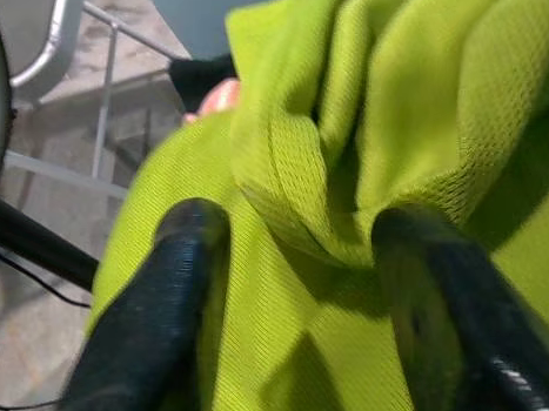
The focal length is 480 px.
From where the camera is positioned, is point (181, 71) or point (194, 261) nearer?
point (194, 261)

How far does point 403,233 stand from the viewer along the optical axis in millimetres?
87

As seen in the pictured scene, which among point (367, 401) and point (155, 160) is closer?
point (367, 401)

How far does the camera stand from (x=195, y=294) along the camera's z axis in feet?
0.215

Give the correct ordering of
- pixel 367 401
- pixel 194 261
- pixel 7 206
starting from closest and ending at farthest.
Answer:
pixel 194 261 → pixel 367 401 → pixel 7 206

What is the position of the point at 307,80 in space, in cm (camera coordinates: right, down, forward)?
(0.8, -3.0, 11.2)

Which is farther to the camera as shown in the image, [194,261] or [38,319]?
[38,319]

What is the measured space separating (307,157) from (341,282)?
37mm

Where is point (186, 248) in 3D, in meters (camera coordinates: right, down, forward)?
(-0.014, 0.007, 0.075)

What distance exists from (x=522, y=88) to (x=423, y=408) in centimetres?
6.2

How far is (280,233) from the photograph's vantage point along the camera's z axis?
0.102 metres

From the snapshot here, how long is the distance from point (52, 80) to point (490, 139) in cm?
65.6

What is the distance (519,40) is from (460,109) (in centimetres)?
1.8

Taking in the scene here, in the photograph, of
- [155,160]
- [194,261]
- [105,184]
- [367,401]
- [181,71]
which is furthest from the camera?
[105,184]

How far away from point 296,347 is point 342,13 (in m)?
0.092

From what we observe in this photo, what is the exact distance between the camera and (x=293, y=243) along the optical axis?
10.4 centimetres

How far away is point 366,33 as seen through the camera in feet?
0.421

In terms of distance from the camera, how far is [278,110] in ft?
0.339

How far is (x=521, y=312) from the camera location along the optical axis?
0.062m

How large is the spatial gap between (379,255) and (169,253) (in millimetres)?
45

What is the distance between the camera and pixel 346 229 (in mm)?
100

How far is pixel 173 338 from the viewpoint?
59 mm

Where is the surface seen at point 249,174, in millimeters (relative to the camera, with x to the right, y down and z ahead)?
(-5, -7, 102)
